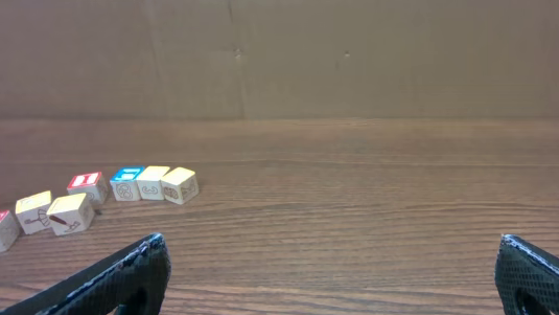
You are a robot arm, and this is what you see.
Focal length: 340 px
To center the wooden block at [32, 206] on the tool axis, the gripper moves 0.32 m left and 0.15 m down.
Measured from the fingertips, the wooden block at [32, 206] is 0.42 m away.
